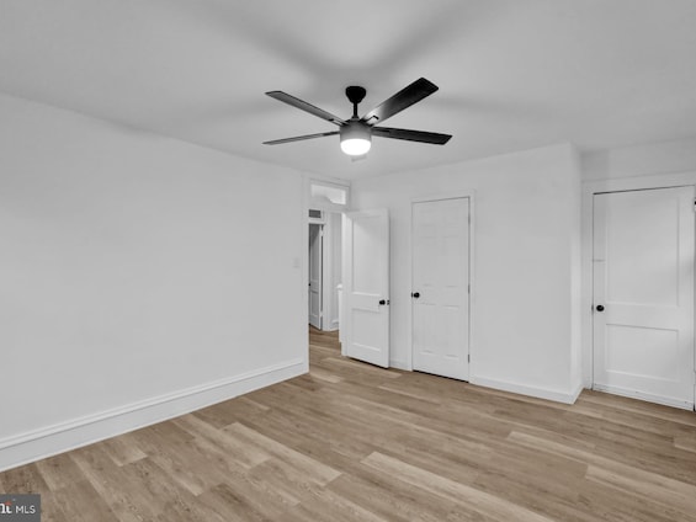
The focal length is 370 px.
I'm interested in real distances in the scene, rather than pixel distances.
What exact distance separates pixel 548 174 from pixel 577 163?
1.29 ft

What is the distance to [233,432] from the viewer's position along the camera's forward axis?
10.0 ft

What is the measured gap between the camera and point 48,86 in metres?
2.43

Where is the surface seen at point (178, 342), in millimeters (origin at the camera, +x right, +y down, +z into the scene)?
(-1587, 767, 3473)

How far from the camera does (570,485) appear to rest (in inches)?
90.7

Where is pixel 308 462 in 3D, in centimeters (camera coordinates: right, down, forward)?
(-28, 141, 260)

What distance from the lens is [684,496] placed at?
2.19 metres

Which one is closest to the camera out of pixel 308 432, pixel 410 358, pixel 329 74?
pixel 329 74

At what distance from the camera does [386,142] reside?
353 centimetres

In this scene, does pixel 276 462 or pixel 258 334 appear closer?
pixel 276 462

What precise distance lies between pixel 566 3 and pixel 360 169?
309 cm

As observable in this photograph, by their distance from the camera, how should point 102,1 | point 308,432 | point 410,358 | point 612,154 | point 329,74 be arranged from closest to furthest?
point 102,1
point 329,74
point 308,432
point 612,154
point 410,358

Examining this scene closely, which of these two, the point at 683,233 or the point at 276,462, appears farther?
the point at 683,233

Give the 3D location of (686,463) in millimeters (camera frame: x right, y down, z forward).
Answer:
(2324, 1391, 2532)

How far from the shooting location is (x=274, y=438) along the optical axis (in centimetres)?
295

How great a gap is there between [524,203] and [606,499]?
8.57 feet

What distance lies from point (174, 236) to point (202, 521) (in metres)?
2.32

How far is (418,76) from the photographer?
7.29 ft

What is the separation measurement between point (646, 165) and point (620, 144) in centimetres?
33

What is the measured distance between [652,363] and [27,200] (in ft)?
18.1

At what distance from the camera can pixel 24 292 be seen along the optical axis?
261 centimetres

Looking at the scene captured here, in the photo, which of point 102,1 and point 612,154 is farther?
point 612,154

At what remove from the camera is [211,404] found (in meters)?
3.66
